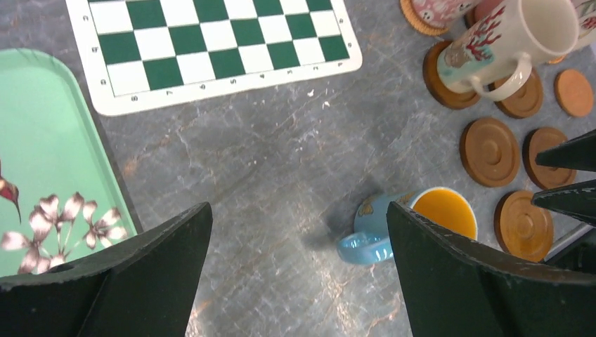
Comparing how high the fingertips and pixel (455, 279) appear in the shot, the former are higher.
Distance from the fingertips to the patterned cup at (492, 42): 356 millimeters.
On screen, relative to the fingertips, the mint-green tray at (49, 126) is higher.
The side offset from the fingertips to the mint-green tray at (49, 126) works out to 252 millimeters left.
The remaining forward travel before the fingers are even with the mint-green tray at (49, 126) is 147 millimeters.
